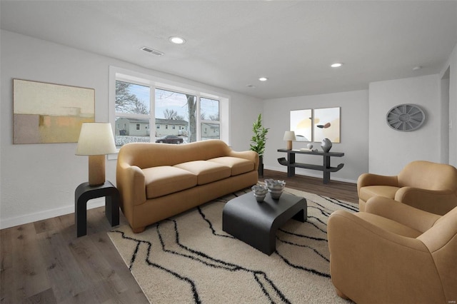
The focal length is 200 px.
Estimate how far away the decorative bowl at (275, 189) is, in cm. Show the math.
Opposite edges: (275, 179), (275, 199)
Actual size ≈ 22.6 cm
Size in pixels = 199 - 179 = 20 px
Distance = focal length * actual size / size in pixels = 200 * 22.6 / 20 = 226.0 cm
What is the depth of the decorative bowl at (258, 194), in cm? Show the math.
Opposite edges: (259, 183), (259, 202)
Actual size ≈ 19.9 cm
Size in pixels = 202 - 183 = 19 px
Distance = focal length * actual size / size in pixels = 200 * 19.9 / 19 = 209.5 cm
